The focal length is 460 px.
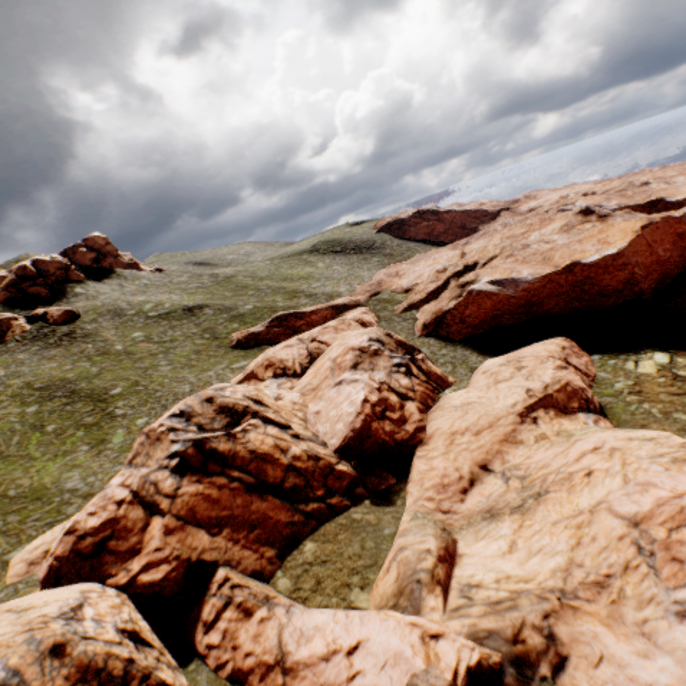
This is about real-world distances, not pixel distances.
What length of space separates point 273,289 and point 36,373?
32.5 m

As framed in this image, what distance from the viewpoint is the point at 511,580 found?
2083 centimetres

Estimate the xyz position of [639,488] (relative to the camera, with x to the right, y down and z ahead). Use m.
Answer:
(13.13, 6.40, 20.08)

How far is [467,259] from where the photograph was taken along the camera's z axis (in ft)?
200

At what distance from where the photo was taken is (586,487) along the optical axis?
73.9 feet

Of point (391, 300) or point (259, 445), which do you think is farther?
point (391, 300)

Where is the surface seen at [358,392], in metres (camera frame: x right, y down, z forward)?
(1.17, 3.53, 33.54)

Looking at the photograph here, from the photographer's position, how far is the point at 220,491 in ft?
87.4

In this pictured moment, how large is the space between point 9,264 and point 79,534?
205 feet

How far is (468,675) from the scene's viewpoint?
57.3ft

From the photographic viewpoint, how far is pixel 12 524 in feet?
100

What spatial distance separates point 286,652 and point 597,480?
16.3 meters

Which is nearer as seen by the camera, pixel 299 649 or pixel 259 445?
pixel 299 649

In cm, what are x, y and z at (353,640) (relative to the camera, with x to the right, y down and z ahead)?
(51, 1249, 1997)

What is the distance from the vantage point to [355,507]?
2908 centimetres

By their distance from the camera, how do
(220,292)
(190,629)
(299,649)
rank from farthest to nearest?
(220,292)
(190,629)
(299,649)

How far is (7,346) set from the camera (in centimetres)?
5748

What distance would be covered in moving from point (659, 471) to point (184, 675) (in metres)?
23.0

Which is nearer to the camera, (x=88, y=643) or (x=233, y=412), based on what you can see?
(x=88, y=643)

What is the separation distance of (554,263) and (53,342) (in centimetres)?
5991

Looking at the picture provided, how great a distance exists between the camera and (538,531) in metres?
22.5

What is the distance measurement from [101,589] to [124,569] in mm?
1299

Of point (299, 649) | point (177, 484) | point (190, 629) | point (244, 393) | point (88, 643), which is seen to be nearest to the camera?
point (88, 643)
